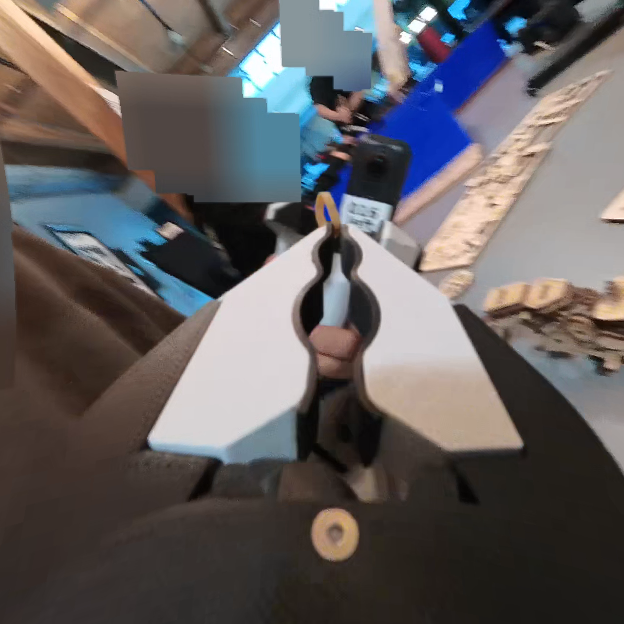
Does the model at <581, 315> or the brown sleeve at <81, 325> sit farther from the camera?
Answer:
the brown sleeve
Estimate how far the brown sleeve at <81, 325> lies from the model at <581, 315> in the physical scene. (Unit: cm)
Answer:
30.3 centimeters
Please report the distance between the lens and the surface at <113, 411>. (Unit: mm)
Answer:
75 millimeters
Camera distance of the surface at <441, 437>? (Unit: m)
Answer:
0.067 meters
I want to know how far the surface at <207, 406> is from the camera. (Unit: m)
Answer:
0.074 meters
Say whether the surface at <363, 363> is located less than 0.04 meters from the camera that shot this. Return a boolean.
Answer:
false
